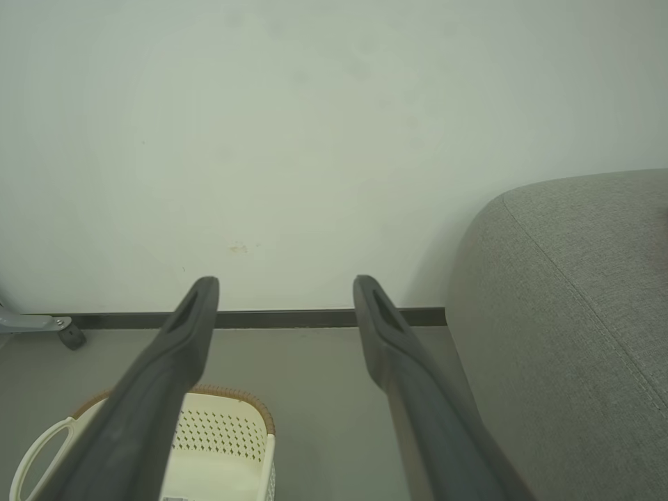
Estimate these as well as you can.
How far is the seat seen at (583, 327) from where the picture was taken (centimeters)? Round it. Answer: 28 centimeters
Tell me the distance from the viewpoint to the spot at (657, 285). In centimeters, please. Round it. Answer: 27 centimeters
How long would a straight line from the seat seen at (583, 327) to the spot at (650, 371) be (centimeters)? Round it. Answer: 6 centimeters
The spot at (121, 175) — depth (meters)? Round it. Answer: 0.56 meters
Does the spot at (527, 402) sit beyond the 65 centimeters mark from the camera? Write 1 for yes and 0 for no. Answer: 0
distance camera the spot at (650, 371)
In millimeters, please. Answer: 225 millimeters
